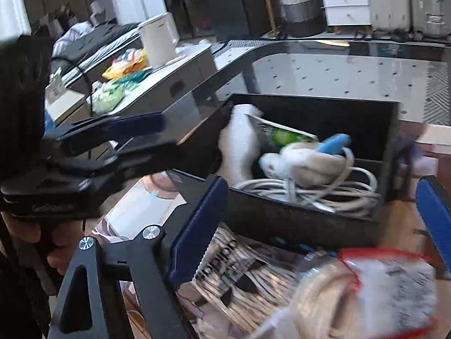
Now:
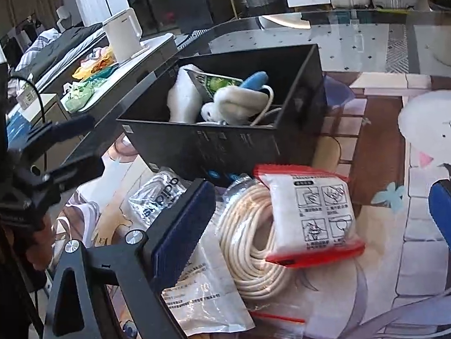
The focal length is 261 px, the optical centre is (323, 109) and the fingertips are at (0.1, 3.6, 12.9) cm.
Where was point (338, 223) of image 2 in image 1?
[424, 309]
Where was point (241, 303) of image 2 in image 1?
out of view
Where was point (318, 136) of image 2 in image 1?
[390, 201]
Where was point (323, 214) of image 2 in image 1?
[412, 302]
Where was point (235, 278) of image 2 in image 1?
out of view
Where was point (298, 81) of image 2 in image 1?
[390, 156]
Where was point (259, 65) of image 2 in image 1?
[329, 117]
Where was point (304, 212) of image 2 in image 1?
[395, 301]
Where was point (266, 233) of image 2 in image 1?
[343, 310]
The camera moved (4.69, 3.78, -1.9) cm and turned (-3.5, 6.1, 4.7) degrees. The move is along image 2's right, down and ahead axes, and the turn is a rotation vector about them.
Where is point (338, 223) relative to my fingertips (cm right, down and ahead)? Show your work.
Match in image 1: (424, 309)
Lens distortion: too large to triangulate
Estimated depth ≈ 14.5 cm
Right of the camera ≈ 0.9 cm
Down from the camera ≈ 6.8 cm
From the fingertips = (right, down, depth) − fingertips = (0.9, 6.8, 14.5) − (0.1, 3.6, 12.9) = (0.8, 3.2, 1.6) cm
Between the fingers? no
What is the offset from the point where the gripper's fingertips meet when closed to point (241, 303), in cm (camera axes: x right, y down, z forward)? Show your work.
Match in image 1: out of view, so can't triangulate
Estimated depth ≈ 11.6 cm
Right of the camera ≈ -4.8 cm
Down from the camera ≈ 11.3 cm
From the fingertips = (right, down, depth) − fingertips = (-4.8, 11.3, 11.6) − (0.1, 3.6, 12.9) = (-4.9, 7.7, -1.3) cm
Between the fingers? no
